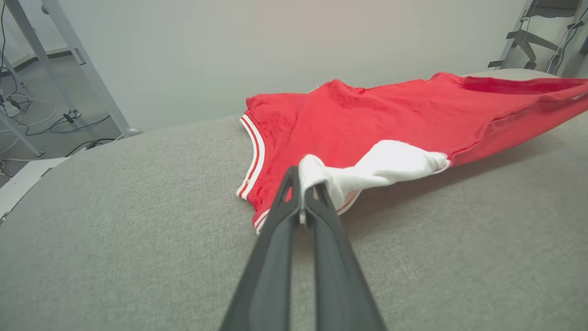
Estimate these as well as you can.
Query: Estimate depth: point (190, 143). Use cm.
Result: Roughly 33.4 centimetres from the viewpoint.
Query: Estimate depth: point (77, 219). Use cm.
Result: Roughly 24.1 centimetres from the viewpoint.
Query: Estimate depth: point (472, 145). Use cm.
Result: Roughly 25.1 centimetres from the viewpoint.
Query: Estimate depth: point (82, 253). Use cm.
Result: Roughly 20.9 centimetres from the viewpoint.
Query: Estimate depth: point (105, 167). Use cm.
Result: Roughly 31.1 centimetres from the viewpoint.
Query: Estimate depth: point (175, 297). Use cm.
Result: Roughly 17.7 centimetres from the viewpoint.
